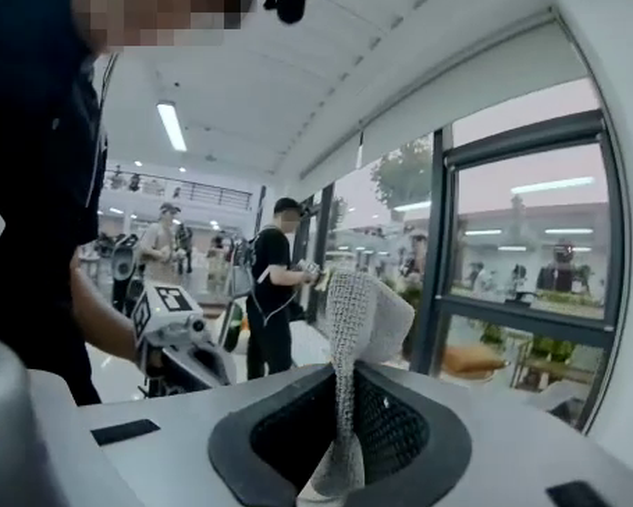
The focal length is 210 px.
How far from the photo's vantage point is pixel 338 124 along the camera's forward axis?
1945 mm

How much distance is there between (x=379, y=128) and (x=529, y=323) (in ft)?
5.486

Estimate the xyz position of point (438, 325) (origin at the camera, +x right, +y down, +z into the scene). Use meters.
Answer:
(0.691, 0.411, 1.039)

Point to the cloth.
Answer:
(355, 319)

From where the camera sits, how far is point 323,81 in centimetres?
166.5

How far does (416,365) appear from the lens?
1.022 metres

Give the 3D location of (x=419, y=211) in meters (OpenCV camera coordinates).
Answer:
(0.646, -0.275, 1.223)

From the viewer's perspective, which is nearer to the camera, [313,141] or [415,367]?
[415,367]

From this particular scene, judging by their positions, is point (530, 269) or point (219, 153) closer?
point (530, 269)

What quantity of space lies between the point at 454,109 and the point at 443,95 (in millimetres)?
164

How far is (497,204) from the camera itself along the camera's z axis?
0.795 m

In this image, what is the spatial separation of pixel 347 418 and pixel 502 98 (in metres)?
1.298

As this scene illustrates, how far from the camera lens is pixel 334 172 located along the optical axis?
219.6 cm

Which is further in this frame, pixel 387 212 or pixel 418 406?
pixel 387 212

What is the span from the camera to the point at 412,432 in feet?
0.177

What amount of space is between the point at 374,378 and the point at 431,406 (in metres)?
0.031

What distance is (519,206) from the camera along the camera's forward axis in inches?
27.20

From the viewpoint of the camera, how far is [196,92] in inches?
70.65
